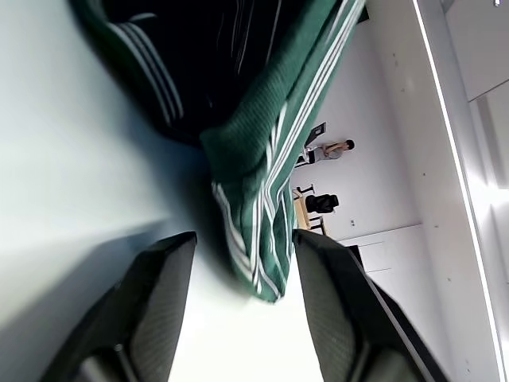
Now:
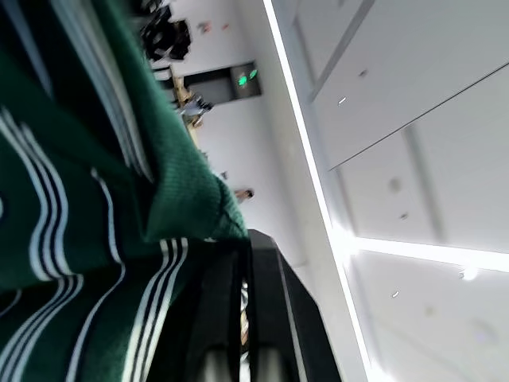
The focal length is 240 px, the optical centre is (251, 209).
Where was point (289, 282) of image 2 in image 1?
on the gripper
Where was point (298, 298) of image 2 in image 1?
on the gripper
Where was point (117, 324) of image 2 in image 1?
moved
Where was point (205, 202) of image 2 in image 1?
moved
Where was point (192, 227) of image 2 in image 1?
moved
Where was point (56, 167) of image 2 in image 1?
moved
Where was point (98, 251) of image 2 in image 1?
moved
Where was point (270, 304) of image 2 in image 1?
on the gripper
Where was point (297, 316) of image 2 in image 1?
on the gripper
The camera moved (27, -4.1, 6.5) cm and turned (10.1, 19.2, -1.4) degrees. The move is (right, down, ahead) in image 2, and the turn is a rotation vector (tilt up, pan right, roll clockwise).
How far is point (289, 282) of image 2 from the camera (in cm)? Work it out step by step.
Same point in image 1: it moves with the camera, so can't triangulate
Depth ≈ 6.7 cm
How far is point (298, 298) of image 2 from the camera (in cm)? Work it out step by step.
Same point in image 1: it moves with the camera, so can't triangulate
Depth ≈ 6.4 cm
